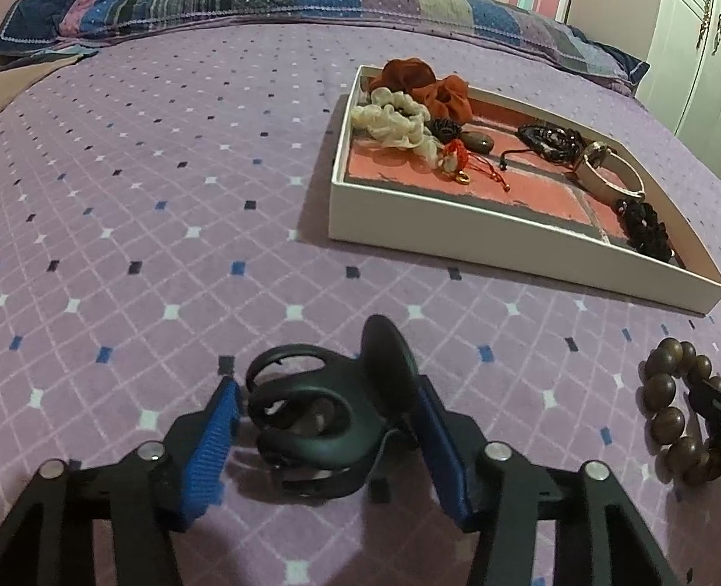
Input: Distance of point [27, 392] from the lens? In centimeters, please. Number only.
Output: 9.5
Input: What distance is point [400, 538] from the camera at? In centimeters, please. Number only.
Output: 9.4
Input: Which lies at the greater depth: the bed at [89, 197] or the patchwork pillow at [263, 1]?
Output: patchwork pillow
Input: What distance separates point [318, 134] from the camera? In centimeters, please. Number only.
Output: 26.3
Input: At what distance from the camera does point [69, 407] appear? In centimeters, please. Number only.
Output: 9.8
